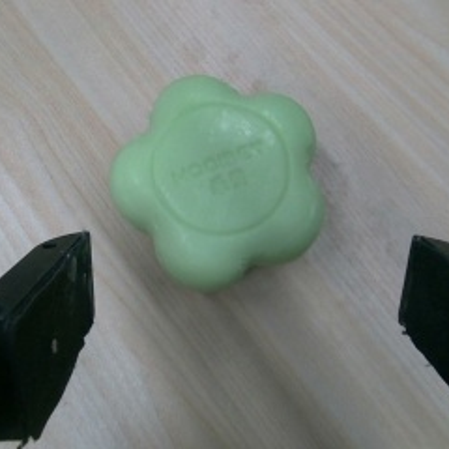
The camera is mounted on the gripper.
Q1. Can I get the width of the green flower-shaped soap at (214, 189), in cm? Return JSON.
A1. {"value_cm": 6.1}

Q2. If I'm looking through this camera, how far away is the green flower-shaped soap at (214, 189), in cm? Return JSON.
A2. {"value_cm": 11.5}

